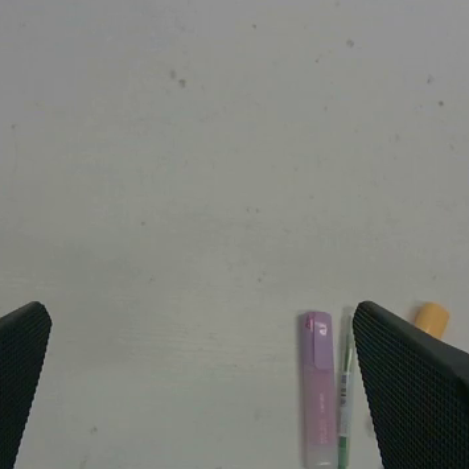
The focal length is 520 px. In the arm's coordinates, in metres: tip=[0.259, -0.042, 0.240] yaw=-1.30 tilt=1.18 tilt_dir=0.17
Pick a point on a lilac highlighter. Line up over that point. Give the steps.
Lilac highlighter: pixel (317, 344)
Spot straight below the gripper: (129, 388)
Gap right in the image ≈ 0.138 m
Gap up in the image ≈ 0.033 m
Image right, in the arm's axes = (cos(yaw), sin(yaw)) = (cos(-1.30), sin(-1.30)) = (0.267, -0.964)
Image up, in the arm's axes = (-sin(yaw), cos(yaw)) = (0.964, 0.267)
Move = gap right × image right + gap up × image up = 0.138 × (0.267, -0.964) + 0.033 × (0.964, 0.267) = (0.069, -0.124) m
Target = tip + move = (0.259, -0.042) + (0.069, -0.124) = (0.328, -0.166) m
Distance to move = √(0.069² + (-0.124)²) = 0.142 m
Lined up before moving (within 0.02 m)? 0.142 ≥ 0.02, so no
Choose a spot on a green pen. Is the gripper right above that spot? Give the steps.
Green pen: pixel (344, 419)
Spot straight below the gripper: (129, 388)
Gap right in the image ≈ 0.162 m
Gap up in the image ≈ -0.021 m
Image right, in the arm's axes = (cos(yaw), sin(yaw)) = (cos(-1.30), sin(-1.30)) = (0.267, -0.964)
Image up, in the arm's axes = (-sin(yaw), cos(yaw)) = (0.964, 0.267)
Move = gap right × image right + gap up × image up = 0.162 × (0.267, -0.964) + (-0.021) × (0.964, 0.267) = (0.023, -0.162) m
Target = tip + move = (0.259, -0.042) + (0.023, -0.162) = (0.282, -0.204) m
Distance to move = √(0.023² + (-0.162)²) = 0.164 m
Lined up (within 0.02 m)? 0.164 ≥ 0.02, so no
